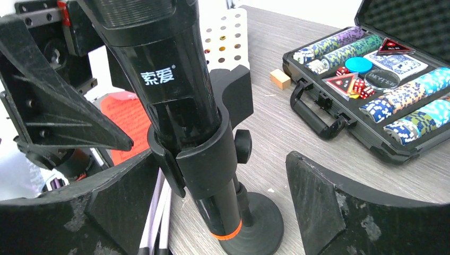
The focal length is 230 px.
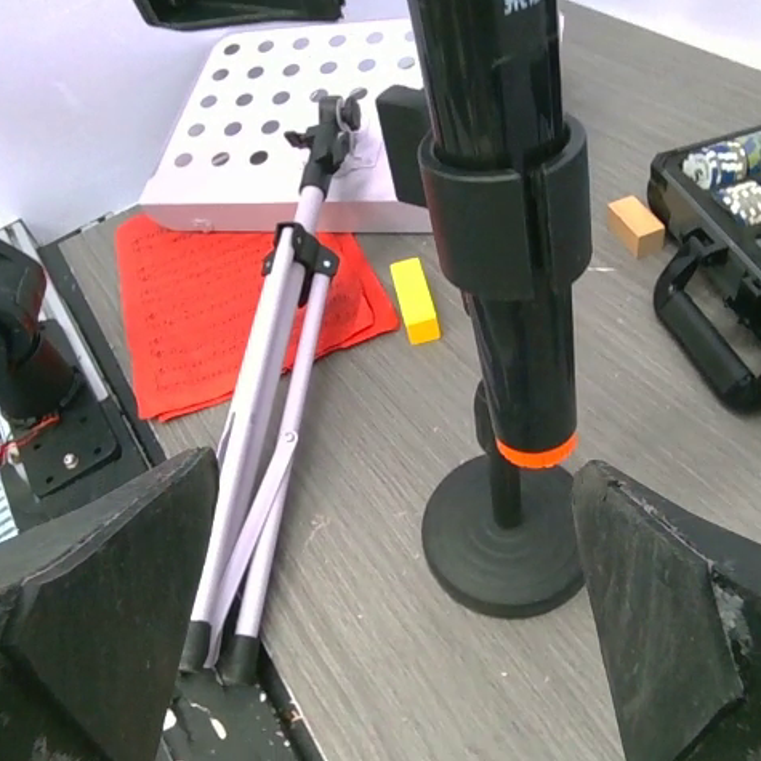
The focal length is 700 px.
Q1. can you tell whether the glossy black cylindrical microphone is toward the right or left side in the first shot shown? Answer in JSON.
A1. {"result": "left"}

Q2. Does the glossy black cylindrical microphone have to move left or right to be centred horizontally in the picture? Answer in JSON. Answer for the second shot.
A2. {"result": "left"}

